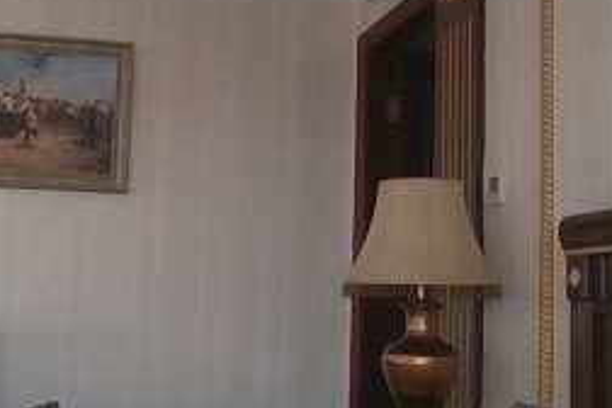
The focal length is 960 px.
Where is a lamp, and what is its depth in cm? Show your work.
Location: (423, 246)
Endpoints: (387, 180), (451, 384)
Size in pixels = sqrt((451 - 387)**2 + (384 - 180)**2) = 214 px
Physical size ~ 57.8 cm
Depth = focal length * physical size / size in pixels = 960 * 57.8 / 214 = 259.3 cm
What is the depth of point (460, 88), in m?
2.959
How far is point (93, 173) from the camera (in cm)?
375.5
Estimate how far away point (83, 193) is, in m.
3.750
